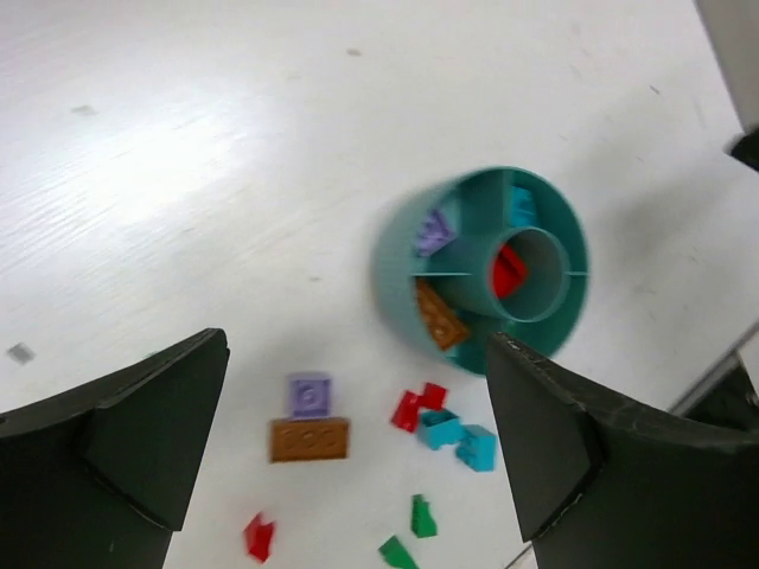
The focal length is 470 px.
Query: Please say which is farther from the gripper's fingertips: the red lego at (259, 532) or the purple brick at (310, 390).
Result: The red lego
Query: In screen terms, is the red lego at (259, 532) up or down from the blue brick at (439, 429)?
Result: Down
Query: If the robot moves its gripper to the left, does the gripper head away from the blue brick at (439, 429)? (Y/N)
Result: Y
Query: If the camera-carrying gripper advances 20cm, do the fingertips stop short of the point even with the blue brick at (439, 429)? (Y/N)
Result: N
